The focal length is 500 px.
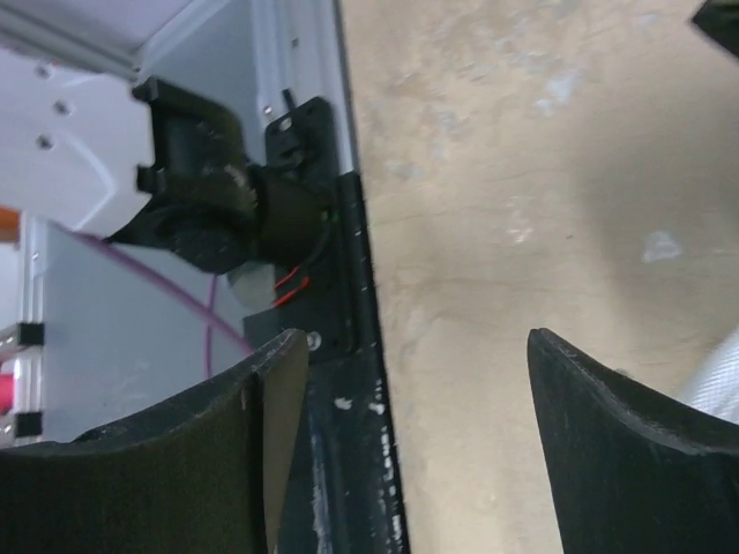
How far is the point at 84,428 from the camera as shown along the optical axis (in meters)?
0.562

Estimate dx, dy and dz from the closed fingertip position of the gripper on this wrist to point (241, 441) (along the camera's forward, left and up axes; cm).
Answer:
(-5.3, 3.8, -1.3)

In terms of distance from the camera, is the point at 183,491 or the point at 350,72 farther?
the point at 350,72

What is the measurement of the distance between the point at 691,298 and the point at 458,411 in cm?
14.3

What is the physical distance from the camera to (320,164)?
380 millimetres

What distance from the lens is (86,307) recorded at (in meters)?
0.598

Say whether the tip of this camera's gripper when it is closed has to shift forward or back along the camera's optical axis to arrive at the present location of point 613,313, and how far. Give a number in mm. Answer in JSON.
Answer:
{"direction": "forward", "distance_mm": 98}

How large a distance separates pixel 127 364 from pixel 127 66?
0.337m

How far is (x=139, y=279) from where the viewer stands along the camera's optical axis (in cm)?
53.6

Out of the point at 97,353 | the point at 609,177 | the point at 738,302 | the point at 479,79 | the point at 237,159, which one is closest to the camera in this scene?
the point at 738,302

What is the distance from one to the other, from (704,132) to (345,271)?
231 millimetres

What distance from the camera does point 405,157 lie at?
347mm

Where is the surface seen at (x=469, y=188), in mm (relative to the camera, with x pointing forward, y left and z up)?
(311, -63, 55)

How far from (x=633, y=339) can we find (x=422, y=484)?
156mm

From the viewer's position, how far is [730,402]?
0.468 ft

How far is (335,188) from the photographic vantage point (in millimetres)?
370

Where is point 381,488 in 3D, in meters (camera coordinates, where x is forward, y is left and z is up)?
(0.324, -0.008, -0.138)

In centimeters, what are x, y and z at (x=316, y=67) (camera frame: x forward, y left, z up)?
(41.1, 4.1, 16.8)

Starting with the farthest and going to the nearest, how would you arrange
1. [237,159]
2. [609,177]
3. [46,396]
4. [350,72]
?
[46,396] → [350,72] → [237,159] → [609,177]

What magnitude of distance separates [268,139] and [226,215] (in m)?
0.163

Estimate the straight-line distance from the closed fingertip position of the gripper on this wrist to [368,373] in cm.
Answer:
19.7

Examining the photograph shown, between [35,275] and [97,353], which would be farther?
[35,275]

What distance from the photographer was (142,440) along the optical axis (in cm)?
7.1

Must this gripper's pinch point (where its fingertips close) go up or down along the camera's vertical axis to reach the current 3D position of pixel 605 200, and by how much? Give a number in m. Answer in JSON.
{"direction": "up", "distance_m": 0.059}

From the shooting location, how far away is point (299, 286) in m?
0.379

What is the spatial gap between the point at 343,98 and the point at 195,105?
0.457 ft

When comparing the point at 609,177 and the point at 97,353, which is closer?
the point at 609,177
